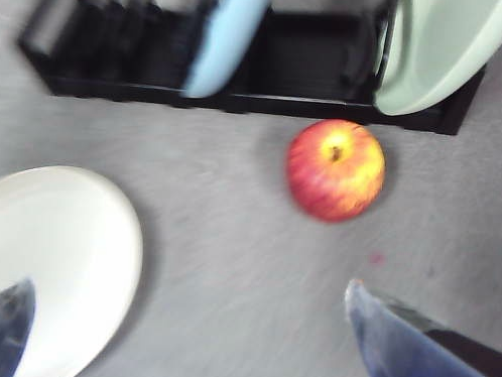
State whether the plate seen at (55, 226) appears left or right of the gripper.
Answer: left
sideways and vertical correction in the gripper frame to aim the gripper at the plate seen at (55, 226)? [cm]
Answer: 12.7 left, 9.7 down
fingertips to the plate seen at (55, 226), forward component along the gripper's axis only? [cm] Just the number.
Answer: 26.8
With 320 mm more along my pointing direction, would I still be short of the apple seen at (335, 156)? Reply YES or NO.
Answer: NO.
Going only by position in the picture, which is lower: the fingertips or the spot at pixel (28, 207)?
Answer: The fingertips.
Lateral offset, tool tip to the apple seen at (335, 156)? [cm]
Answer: 9.9 right
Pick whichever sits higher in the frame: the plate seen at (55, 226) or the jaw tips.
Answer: The plate seen at (55, 226).
